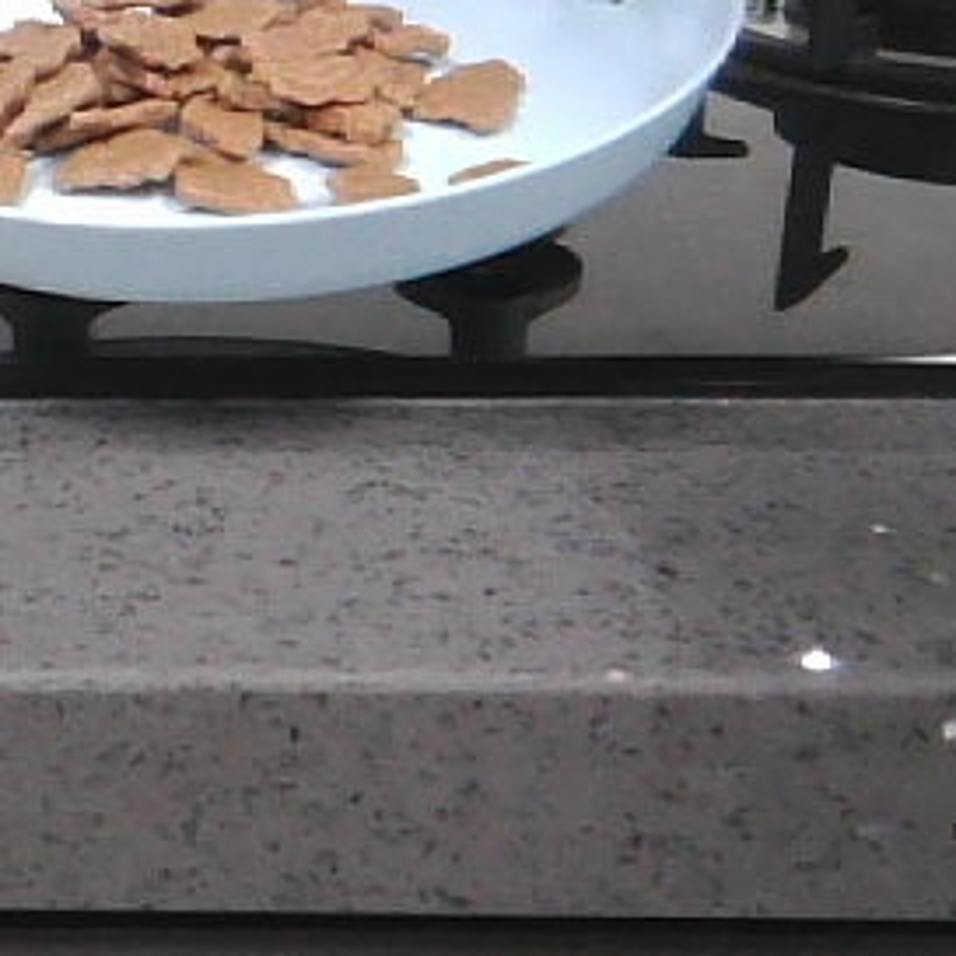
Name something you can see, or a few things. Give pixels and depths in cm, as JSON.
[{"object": "brown meat slices pile", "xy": [281, 92], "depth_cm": 30.0}]
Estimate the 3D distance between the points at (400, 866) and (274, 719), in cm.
3.0
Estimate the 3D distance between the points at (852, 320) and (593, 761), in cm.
27.6
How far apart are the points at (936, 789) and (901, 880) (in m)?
0.016
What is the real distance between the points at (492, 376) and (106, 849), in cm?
11.5
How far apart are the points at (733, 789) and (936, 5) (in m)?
0.312
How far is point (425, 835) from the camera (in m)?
0.241
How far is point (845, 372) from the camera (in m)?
0.311
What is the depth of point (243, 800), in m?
0.240
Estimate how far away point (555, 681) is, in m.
0.232
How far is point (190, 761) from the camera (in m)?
0.237
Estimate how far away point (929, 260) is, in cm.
49.7
